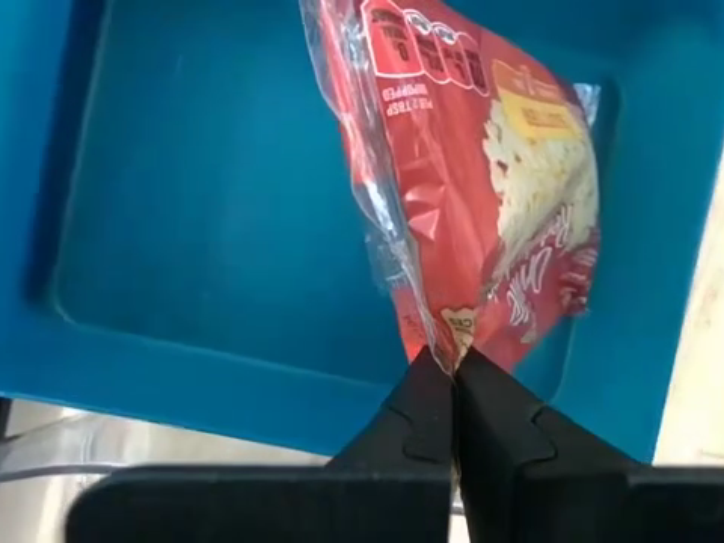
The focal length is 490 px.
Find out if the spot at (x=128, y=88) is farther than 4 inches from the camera Yep
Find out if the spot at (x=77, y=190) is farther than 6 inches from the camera Yep
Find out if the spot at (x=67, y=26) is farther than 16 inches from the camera Nope
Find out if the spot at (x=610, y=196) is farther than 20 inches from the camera Nope
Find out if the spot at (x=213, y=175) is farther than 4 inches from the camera Yep
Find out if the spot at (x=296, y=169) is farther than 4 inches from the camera Yep
